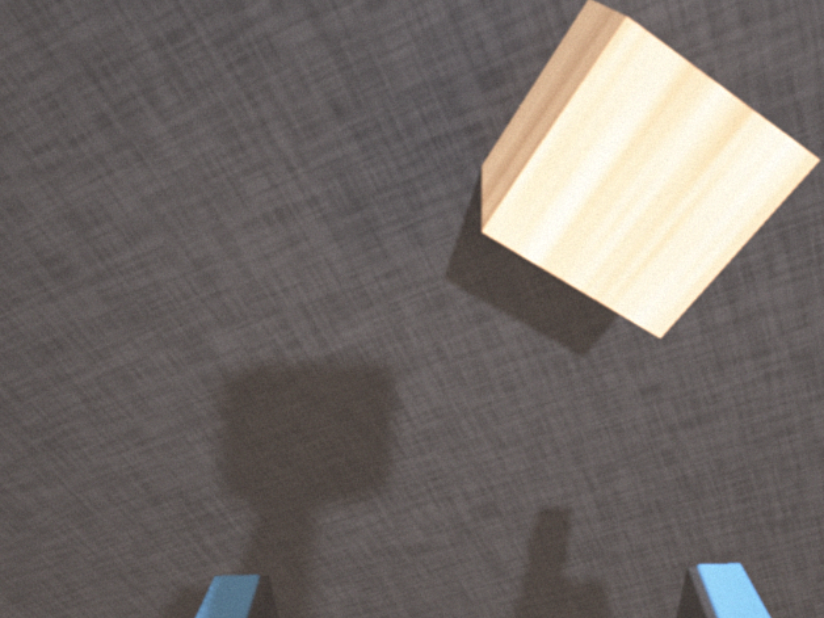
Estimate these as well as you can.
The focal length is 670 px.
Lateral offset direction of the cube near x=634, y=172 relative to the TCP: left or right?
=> Right.
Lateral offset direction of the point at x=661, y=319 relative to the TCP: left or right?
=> Right.
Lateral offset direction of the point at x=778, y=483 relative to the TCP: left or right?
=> Right.
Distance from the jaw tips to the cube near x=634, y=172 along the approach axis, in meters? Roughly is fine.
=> 0.04 m.
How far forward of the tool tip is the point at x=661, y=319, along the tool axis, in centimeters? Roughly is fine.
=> 4 cm.
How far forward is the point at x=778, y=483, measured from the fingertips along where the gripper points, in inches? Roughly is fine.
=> 3 in.
